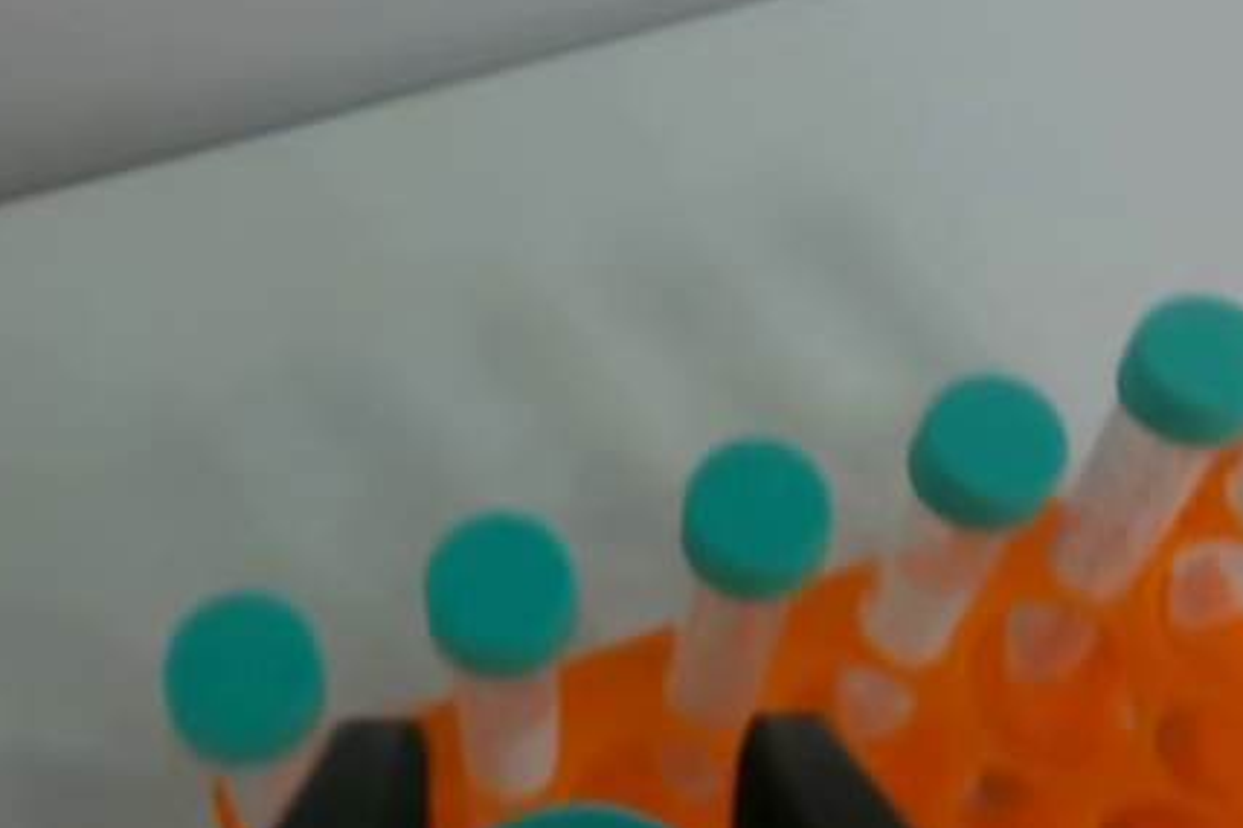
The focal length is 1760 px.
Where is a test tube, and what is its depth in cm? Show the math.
Position in the image: (242, 678)
Edge pixels: (192, 749), (322, 660)
Span in pixels = √((322 - 192)² + (749 - 660)²) = 158 px
Real span ≈ 2.0 cm
Distance = focal length × real span / span in pixels = 1760 × 2.0 / 158 = 22.3 cm
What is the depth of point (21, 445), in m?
0.38
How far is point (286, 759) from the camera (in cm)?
23.3
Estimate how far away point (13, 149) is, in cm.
41.3
